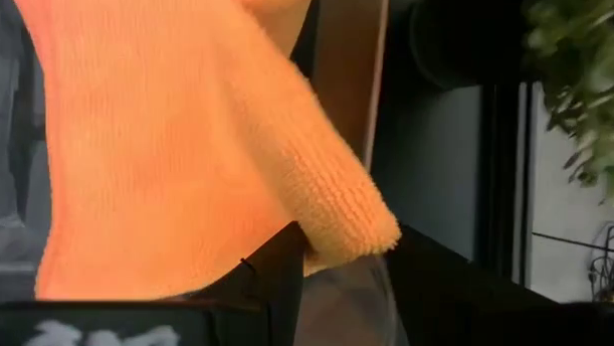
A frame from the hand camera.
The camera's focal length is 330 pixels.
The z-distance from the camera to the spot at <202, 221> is 15 cm.
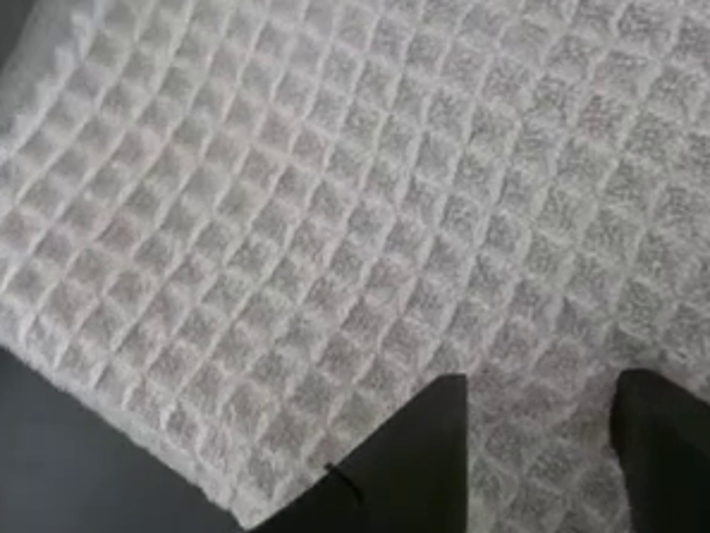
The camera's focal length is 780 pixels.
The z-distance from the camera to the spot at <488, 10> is 11 cm.
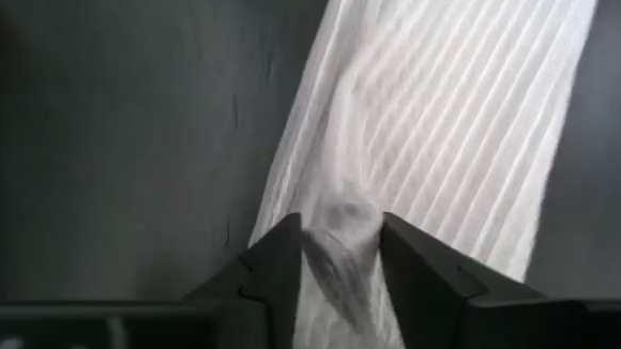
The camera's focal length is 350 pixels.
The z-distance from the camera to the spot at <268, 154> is 14 cm.
